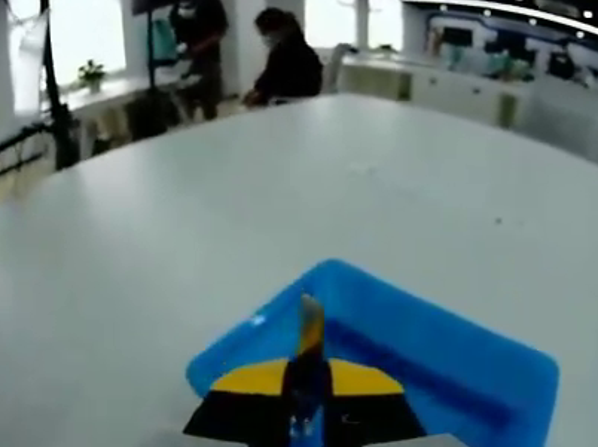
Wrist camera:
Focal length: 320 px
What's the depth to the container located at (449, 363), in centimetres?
about 17.1 centimetres
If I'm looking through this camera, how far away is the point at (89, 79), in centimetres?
about 220.4 centimetres
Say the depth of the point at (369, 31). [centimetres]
about 472.4 centimetres
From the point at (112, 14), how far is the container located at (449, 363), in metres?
about 4.515 metres
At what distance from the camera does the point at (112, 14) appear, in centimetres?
about 281.0 centimetres
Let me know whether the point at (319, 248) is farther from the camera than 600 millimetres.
no
